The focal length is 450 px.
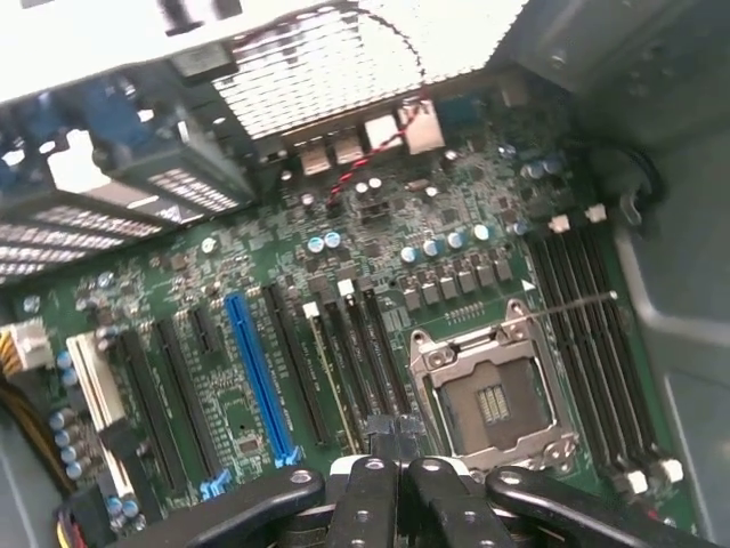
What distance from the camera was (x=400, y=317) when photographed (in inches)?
9.72

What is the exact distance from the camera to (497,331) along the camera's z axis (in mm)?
246

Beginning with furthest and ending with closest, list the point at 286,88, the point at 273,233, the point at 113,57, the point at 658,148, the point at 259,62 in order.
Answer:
the point at 273,233 → the point at 658,148 → the point at 286,88 → the point at 259,62 → the point at 113,57

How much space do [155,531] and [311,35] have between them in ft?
0.44

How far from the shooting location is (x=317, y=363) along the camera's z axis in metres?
0.25

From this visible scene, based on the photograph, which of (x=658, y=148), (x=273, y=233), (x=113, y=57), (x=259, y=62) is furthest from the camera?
(x=273, y=233)

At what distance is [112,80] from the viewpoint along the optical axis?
121 millimetres

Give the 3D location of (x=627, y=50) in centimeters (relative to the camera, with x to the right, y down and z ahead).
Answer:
(9.7, -8.4, 16.2)

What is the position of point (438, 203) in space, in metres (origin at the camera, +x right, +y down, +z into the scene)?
(0.041, -0.042, 0.246)

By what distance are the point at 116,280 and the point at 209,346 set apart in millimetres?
64

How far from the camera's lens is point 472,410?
246 millimetres

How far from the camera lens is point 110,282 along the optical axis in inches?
9.47

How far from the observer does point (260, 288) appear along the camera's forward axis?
0.24 m

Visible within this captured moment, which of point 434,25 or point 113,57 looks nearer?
point 113,57

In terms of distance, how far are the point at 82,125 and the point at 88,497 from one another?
200mm

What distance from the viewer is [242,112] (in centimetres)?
17.4

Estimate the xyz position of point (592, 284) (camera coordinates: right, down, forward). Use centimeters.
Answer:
(12.7, 0.3, 24.9)

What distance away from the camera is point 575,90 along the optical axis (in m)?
0.20

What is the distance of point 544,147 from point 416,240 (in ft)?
0.29

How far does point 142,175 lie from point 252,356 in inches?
4.69

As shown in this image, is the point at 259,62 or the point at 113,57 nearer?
the point at 113,57

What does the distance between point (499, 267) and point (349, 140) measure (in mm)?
103

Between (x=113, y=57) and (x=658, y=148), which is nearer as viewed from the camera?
(x=113, y=57)
